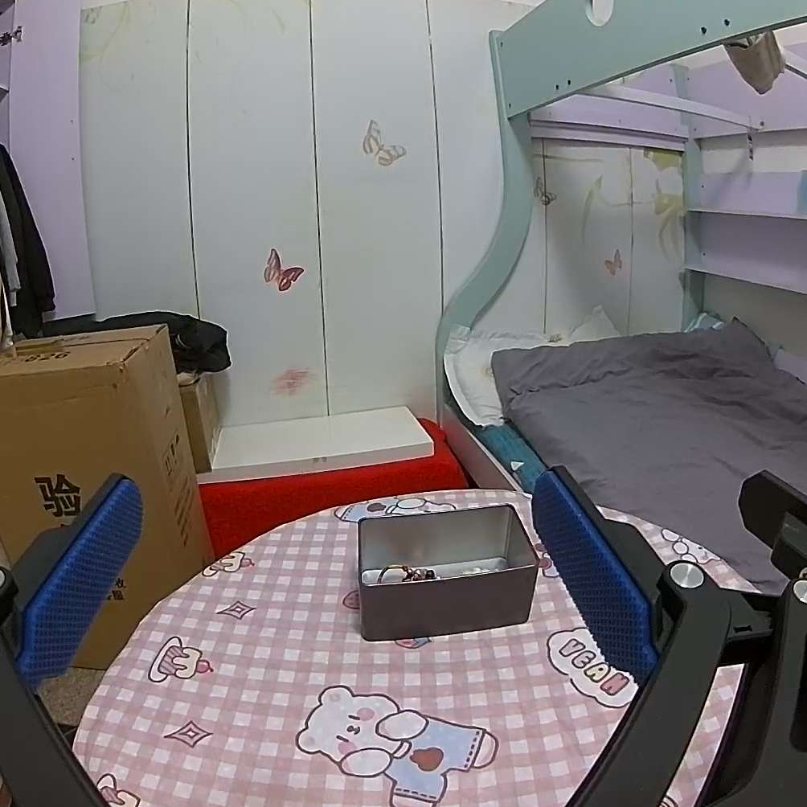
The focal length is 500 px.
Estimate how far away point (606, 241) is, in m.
1.628
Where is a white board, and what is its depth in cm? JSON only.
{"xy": [372, 62], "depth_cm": 141.6}
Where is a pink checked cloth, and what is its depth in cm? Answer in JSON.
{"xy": [220, 733], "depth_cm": 25.6}
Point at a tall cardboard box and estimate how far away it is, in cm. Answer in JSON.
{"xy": [55, 417], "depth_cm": 82.1}
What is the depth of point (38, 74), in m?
1.211
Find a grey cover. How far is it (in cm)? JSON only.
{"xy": [662, 424], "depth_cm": 102.6}
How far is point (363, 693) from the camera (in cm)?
29.5
